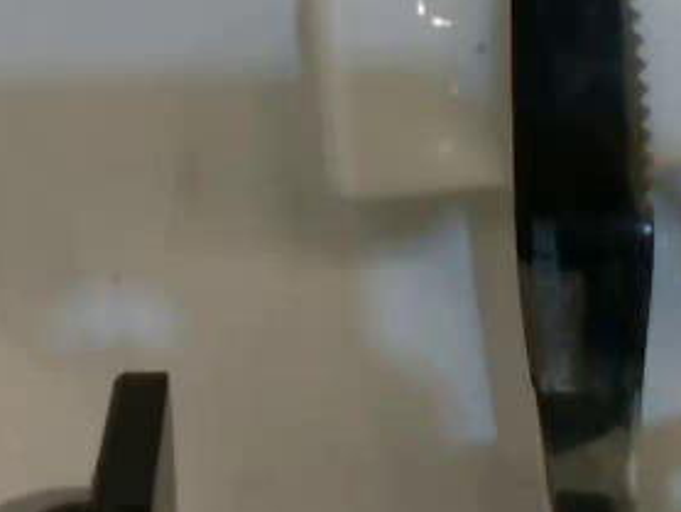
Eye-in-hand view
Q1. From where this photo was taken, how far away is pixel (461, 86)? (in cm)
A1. 19.8

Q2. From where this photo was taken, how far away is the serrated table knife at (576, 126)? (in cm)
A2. 19.1

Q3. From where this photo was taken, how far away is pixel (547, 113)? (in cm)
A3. 19.1

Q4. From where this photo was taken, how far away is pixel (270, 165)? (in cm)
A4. 21.7

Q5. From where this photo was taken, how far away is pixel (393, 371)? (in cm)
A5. 22.1

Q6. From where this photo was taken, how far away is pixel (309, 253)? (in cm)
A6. 21.9

